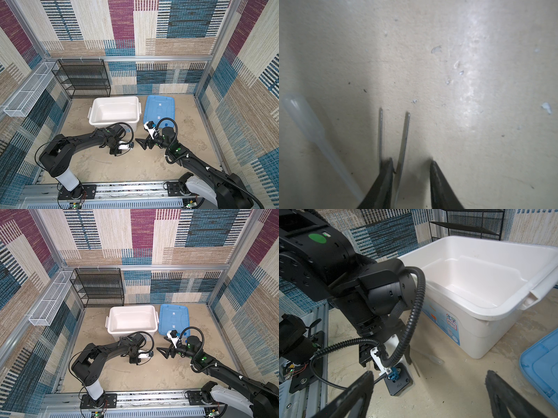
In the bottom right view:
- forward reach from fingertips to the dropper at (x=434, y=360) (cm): 15.2
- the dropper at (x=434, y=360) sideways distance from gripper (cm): right: 1.4
